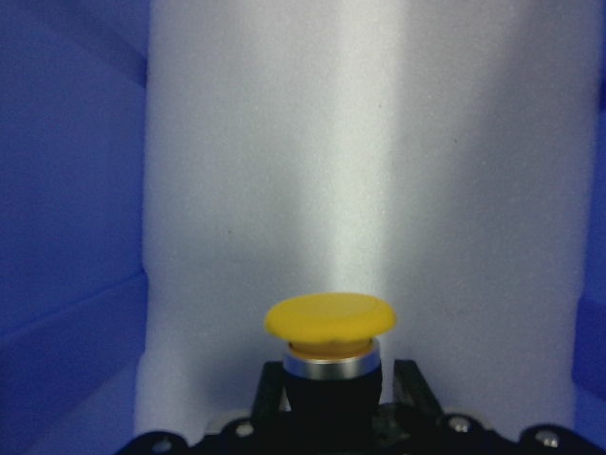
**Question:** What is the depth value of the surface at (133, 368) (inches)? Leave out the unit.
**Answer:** 6.9

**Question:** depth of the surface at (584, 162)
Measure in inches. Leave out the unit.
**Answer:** 6.7

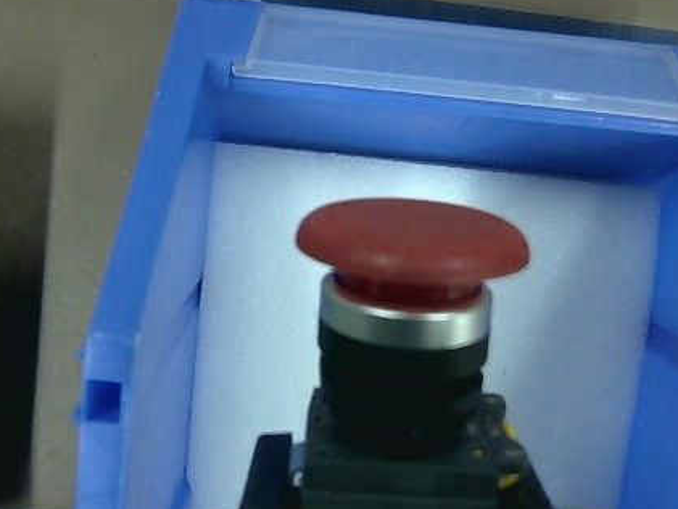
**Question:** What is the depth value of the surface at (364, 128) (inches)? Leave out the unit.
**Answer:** 10.2

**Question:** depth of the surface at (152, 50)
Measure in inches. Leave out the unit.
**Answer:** 11.8

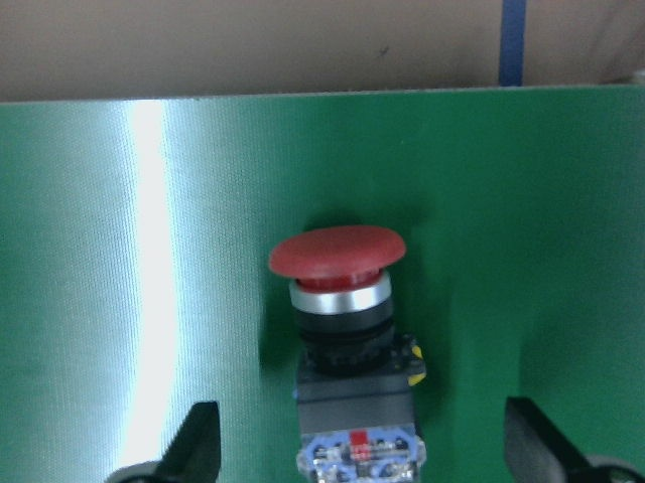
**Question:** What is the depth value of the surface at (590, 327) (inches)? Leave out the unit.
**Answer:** 6.0

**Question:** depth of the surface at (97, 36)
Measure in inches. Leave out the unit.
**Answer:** 8.5

